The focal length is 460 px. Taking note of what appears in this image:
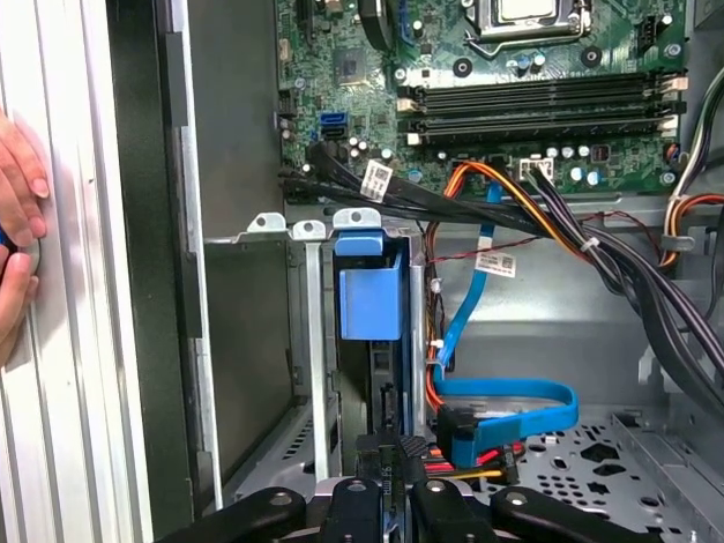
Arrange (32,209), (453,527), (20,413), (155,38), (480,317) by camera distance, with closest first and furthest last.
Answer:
(453,527), (155,38), (480,317), (32,209), (20,413)

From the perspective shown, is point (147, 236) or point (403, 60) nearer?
point (147, 236)

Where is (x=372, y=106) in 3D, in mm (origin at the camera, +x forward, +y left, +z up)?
(298, -7, 107)

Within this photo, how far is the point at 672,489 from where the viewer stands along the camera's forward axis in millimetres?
212

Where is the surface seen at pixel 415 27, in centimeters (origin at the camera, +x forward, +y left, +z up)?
(28.0, -3.2, 14.9)

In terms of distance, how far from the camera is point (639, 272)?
21.8 centimetres

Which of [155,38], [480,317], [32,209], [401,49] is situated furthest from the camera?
[32,209]

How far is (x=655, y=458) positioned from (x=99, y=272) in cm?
41.1

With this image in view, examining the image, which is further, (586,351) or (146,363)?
(586,351)

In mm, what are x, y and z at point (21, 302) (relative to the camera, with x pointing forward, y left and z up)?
(357, 270, -24)

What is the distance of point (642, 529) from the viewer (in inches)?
7.67

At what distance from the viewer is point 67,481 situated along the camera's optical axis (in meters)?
0.395

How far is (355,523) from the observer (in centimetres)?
9.0

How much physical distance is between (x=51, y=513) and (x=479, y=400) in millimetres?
393

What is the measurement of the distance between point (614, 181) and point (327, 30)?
0.672 feet

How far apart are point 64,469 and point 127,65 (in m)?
0.388

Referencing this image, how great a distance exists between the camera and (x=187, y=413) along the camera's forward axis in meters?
0.168

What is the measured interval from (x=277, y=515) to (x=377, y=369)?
8.3 cm

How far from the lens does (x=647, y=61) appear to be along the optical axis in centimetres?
26.8

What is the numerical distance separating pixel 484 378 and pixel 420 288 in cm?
17.3

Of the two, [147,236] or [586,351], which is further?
[586,351]

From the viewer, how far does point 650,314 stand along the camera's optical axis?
20.1 centimetres

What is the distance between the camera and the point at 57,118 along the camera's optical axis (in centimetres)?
36.3
